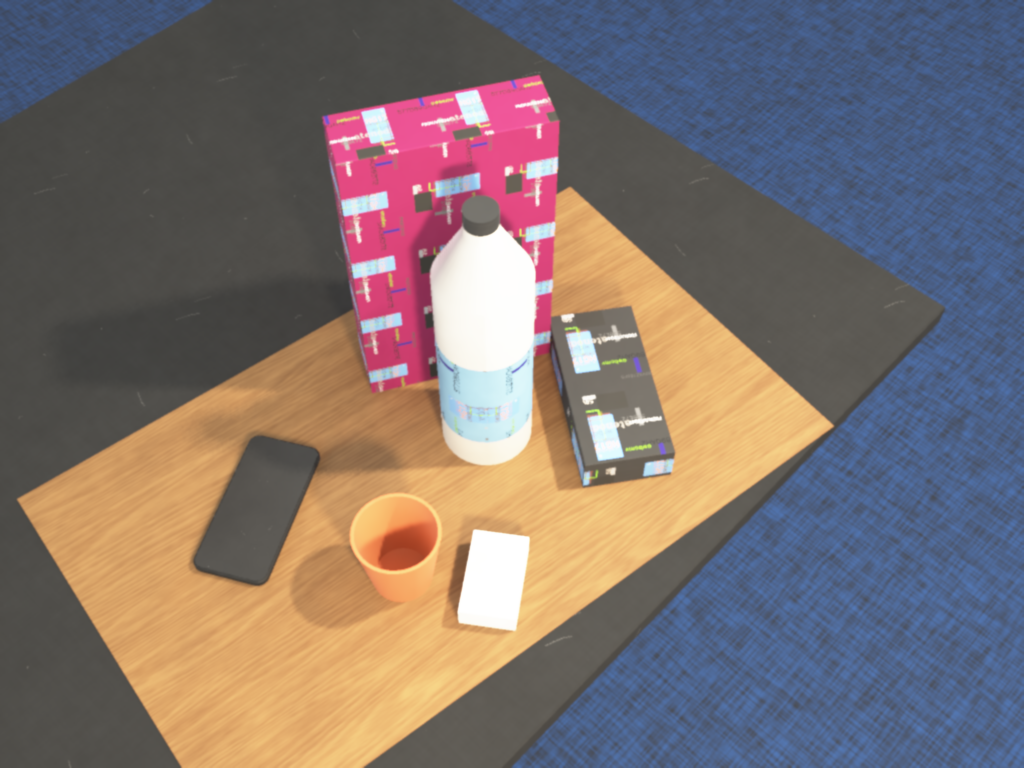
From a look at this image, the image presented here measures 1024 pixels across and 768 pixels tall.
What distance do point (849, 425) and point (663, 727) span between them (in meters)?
0.634

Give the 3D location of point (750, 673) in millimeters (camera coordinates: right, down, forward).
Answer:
(356, 432, 1833)

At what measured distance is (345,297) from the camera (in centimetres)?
131.9

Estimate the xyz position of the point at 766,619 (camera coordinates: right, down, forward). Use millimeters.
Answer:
(390, 361, 1884)

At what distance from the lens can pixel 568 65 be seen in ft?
8.619

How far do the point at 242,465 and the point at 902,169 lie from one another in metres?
1.709

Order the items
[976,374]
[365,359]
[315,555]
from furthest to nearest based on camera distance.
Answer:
[976,374] > [365,359] > [315,555]

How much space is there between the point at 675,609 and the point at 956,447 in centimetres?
57.7

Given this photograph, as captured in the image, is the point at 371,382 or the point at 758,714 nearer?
the point at 371,382

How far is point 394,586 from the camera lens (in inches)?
42.17

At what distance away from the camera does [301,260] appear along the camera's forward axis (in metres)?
1.349

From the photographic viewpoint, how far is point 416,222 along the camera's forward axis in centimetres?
106.4

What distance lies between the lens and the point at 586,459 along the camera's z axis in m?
1.150

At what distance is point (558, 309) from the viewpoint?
130.8 centimetres

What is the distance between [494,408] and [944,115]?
1.781m

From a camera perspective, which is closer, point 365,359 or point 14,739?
point 14,739

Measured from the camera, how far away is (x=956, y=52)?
2.652 metres

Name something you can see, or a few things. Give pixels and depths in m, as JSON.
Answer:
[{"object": "cup", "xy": [397, 544], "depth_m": 1.133}]
